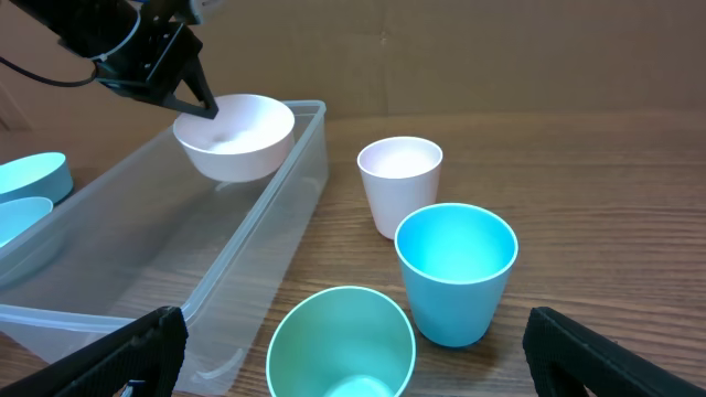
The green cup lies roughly 5.9 inches from the fingertips.
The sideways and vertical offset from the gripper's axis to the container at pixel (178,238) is 7.8 inches left and 5.6 inches down.
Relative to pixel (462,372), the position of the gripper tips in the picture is higher.
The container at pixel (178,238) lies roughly 14.7 inches from the fingertips.
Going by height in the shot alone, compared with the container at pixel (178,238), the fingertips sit lower.
